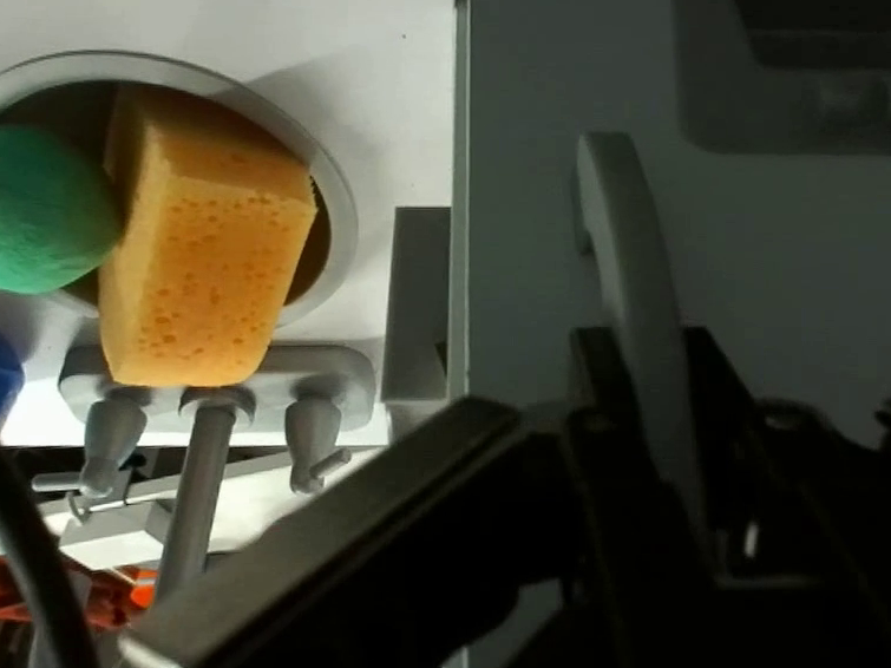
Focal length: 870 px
The real-world width of the sponge @ (197, 270) is close to 6.7 centimetres.
In the real world, the longest dimension of the sponge @ (197, 270) is about 11.7 centimetres.
